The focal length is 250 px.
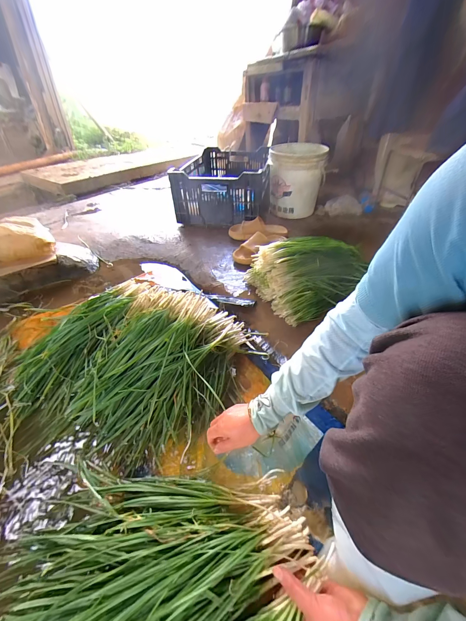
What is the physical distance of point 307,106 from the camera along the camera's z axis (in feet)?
4.371

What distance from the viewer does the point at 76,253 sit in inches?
41.36

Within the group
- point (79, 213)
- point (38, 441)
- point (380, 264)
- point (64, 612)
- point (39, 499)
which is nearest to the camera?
point (380, 264)

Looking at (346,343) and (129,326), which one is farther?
(129,326)

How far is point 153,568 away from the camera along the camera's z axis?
0.355m

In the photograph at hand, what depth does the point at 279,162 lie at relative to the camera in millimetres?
1136

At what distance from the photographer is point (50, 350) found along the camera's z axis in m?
0.640

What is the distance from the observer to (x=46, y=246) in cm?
92.2

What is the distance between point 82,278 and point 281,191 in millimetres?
970

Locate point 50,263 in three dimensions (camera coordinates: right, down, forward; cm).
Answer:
(-67.8, -17.5, 94.4)

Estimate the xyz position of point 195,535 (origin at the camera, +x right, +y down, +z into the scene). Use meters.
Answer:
(-0.058, 0.347, 0.391)

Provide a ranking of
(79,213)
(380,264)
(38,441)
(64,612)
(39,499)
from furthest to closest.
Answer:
(79,213) > (38,441) > (39,499) > (64,612) > (380,264)

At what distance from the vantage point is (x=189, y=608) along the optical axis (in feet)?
1.101

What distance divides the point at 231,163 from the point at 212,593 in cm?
181.5

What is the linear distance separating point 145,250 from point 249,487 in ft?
3.160

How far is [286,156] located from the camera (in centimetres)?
110.1

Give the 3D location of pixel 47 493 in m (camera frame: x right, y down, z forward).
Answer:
(-0.335, 0.330, 0.458)

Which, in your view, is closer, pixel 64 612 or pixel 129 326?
pixel 64 612

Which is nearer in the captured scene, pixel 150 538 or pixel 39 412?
pixel 150 538

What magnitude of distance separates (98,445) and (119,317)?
0.336m

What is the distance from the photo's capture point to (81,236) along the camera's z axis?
1.173m

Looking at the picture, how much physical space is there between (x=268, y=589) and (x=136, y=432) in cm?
33.8

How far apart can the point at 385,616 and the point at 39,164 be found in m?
2.672
